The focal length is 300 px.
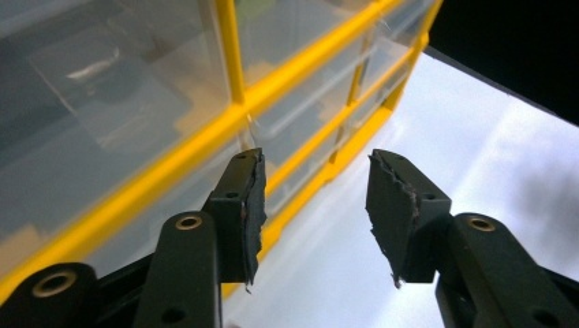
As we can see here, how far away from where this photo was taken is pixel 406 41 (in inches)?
11.36

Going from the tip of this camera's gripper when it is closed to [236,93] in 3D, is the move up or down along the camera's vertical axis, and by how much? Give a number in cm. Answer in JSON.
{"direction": "up", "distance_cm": 3.9}

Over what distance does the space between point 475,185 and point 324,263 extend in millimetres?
219

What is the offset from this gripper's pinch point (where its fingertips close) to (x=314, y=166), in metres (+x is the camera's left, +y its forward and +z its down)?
(-0.013, 0.150, -0.006)

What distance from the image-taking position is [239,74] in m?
0.124

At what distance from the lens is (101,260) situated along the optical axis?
11.4 centimetres

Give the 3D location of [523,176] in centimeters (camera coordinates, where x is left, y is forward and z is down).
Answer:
(-30.0, 37.7, 1.6)

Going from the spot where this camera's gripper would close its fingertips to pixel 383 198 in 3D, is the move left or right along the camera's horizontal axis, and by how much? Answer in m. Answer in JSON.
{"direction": "right", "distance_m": 0.020}

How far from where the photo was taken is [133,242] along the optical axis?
12.1cm

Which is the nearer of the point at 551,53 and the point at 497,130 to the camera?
the point at 497,130

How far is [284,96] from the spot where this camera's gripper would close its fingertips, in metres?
0.063

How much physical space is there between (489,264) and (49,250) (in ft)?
0.418

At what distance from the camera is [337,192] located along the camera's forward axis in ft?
1.168

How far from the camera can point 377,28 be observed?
20.2cm

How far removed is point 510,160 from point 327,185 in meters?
0.251

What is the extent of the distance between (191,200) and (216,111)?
42mm

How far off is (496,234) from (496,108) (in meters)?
0.467

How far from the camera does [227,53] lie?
0.114 m

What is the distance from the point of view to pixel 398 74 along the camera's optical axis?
31.5 centimetres

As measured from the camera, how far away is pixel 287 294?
294 mm

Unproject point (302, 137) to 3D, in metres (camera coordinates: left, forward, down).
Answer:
(-0.010, 0.229, -0.021)

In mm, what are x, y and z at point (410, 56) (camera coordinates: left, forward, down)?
(-130, 318, -116)

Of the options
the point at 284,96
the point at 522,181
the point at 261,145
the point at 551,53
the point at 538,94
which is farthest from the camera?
the point at 538,94

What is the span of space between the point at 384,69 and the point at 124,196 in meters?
0.252

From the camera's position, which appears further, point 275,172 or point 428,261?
point 275,172

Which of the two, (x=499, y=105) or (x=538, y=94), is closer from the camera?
(x=499, y=105)

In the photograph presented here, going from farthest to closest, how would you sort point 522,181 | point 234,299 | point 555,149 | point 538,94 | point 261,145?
point 538,94, point 555,149, point 522,181, point 234,299, point 261,145
